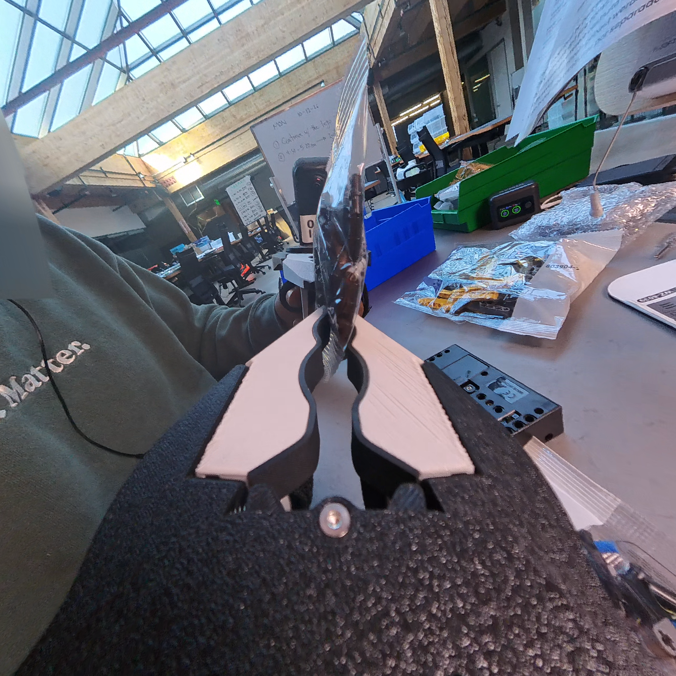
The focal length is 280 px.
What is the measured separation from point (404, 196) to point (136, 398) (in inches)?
108.83

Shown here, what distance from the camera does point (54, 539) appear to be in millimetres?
169

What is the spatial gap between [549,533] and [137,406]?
1.004 feet

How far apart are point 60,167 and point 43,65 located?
4.422 feet

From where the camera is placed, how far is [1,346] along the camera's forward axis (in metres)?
0.200

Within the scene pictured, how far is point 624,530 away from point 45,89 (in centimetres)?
668.5

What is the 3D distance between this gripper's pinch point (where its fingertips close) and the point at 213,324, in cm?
34.2

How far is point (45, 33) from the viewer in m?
3.997

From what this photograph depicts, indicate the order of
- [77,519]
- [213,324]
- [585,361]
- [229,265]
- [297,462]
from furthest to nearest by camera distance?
[229,265] > [213,324] > [585,361] > [77,519] > [297,462]

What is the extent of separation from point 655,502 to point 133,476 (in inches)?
8.65

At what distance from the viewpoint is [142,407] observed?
0.871ft

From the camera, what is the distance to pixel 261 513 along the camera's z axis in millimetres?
53

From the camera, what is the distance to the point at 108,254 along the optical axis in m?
0.345

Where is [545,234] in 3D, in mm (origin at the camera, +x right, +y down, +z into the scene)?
(282, -141, 386)

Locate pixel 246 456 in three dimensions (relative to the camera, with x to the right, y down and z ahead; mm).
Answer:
(-22, 28, 67)

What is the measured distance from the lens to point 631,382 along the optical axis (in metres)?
0.192

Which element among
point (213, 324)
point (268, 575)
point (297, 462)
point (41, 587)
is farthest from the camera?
point (213, 324)

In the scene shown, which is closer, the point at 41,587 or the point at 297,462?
the point at 297,462

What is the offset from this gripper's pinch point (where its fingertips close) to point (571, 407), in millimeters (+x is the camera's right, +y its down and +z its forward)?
(160, 62, 42)

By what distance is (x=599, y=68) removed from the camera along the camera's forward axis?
24.0cm

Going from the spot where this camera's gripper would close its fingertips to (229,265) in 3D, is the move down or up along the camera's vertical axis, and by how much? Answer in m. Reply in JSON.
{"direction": "up", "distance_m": 1.045}

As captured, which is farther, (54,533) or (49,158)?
(49,158)

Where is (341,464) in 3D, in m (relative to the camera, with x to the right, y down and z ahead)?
(0.003, 0.105, 0.236)

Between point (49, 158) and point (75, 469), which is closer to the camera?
point (75, 469)

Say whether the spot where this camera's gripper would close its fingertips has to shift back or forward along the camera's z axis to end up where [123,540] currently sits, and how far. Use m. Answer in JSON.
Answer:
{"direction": "back", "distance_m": 0.100}

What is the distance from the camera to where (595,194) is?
0.781 ft

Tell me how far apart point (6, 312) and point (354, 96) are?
11.45 inches
